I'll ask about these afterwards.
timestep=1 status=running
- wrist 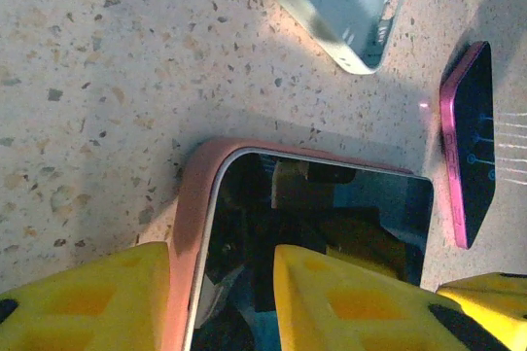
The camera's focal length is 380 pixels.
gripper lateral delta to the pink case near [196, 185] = Left 0.6 centimeters.
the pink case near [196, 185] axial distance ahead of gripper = 1.2 centimeters.
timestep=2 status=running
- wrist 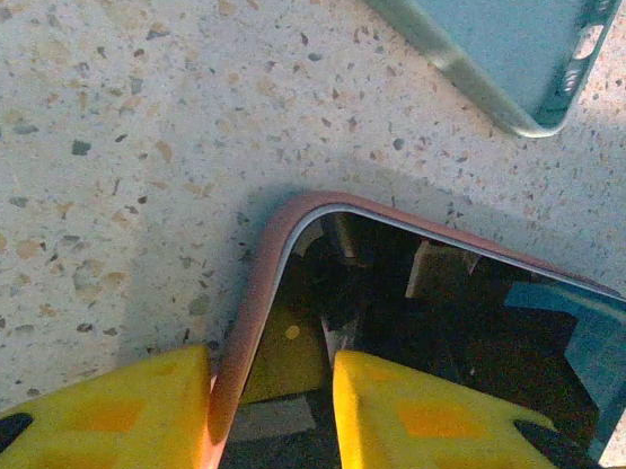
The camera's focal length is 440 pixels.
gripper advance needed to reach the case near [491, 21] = 6.0 centimeters.
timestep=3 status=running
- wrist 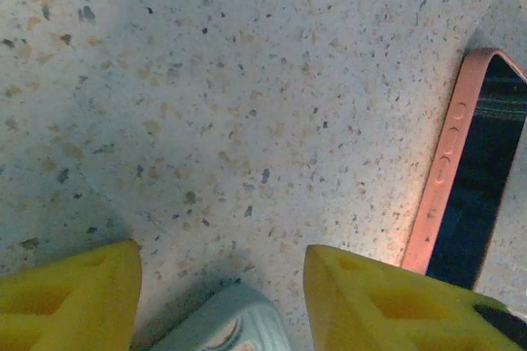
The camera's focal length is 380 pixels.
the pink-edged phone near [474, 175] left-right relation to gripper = Right.
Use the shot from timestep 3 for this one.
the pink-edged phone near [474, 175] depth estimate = 18.4 centimeters.
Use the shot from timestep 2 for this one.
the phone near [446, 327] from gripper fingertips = 5.1 centimeters.
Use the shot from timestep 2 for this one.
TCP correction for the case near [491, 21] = Right 5.8 centimeters; up 6.5 centimeters.
